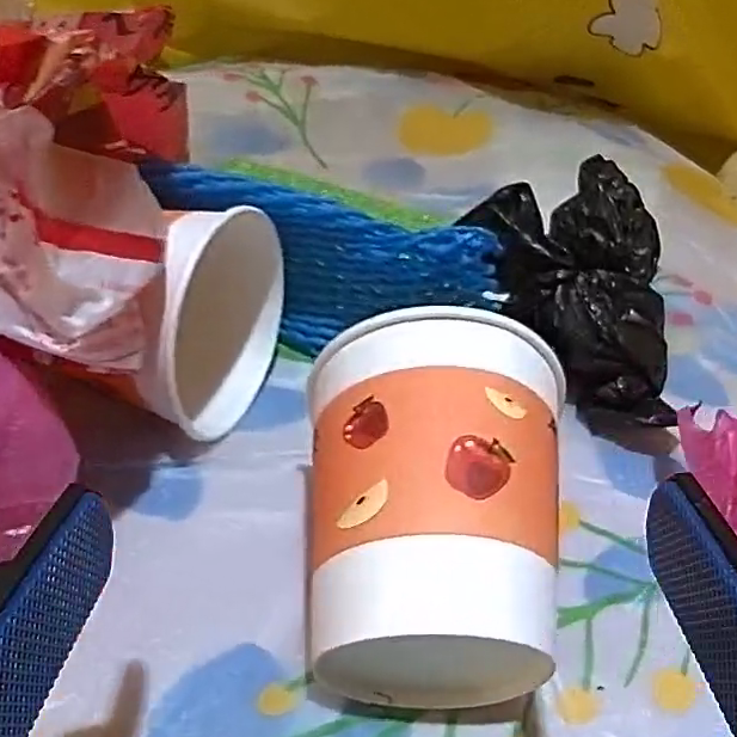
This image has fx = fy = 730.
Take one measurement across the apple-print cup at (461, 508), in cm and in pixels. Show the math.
Actual size ≈ 5.6 cm
Opposite edges: (306, 507), (558, 510)
Apparent size = √((558 - 306)² + (510 - 507)²) = 252 px
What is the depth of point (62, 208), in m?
0.141
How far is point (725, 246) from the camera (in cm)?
39.7
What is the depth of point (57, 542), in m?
0.091
